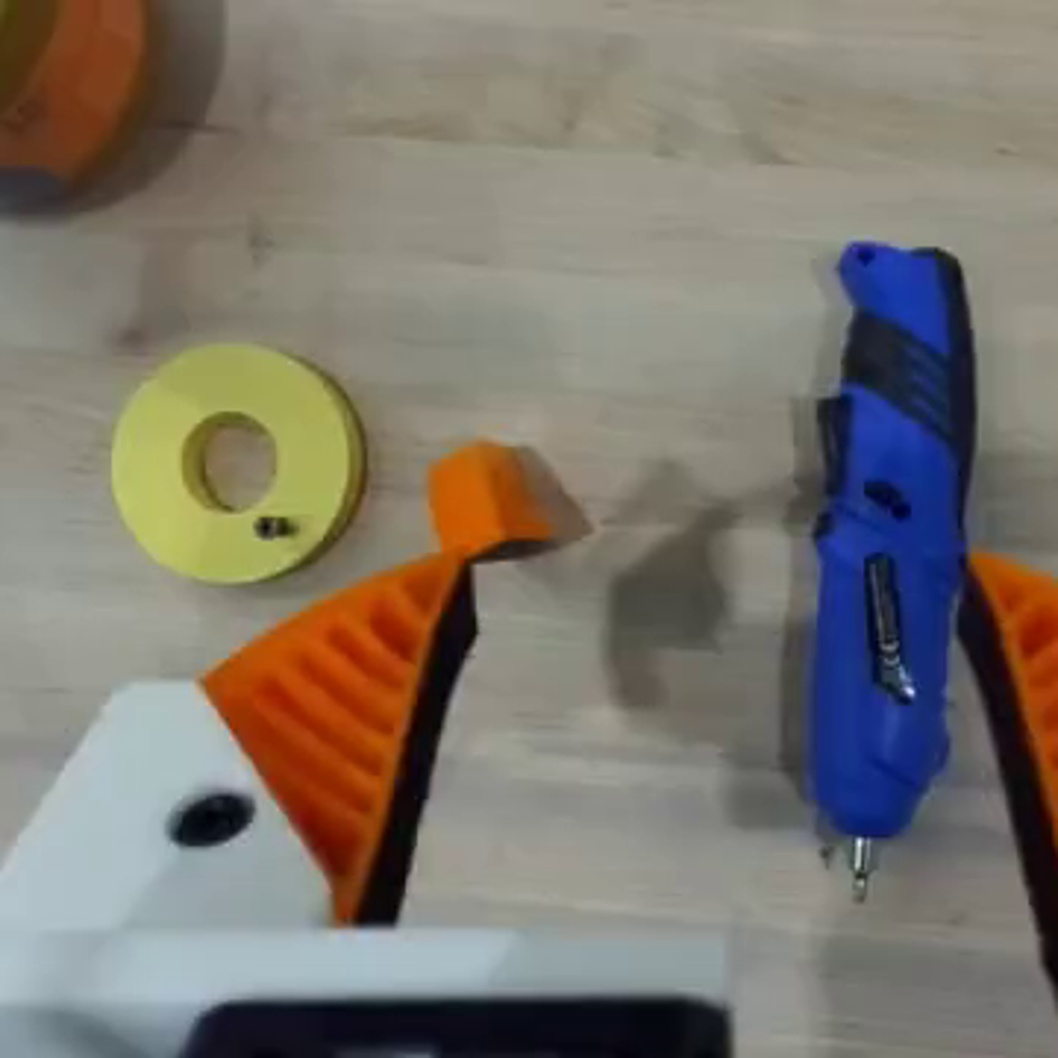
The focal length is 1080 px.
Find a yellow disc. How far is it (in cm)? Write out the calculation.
Position in the image: (221, 545)
Edge pixels: (113, 464), (362, 464)
Apparent span = 362 - 113 = 249 px
Actual span ≈ 9.3 cm
Distance = focal length × actual span / apparent span = 1080 × 9.3 / 249 = 40.3 cm
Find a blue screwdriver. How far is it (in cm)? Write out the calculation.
Position in the image: (900, 409)
Edge pixels: (884, 839), (901, 252)
Apparent span = √((901 - 884)² + (839 - 252)²) = 587 px
Actual span ≈ 20.1 cm
Distance = focal length × actual span / apparent span = 1080 × 20.1 / 587 = 37.0 cm
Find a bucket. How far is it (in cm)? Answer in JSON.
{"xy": [13, 130], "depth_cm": 34.9}
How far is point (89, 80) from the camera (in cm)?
36.3
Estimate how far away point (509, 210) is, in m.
0.408
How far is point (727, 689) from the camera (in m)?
0.403
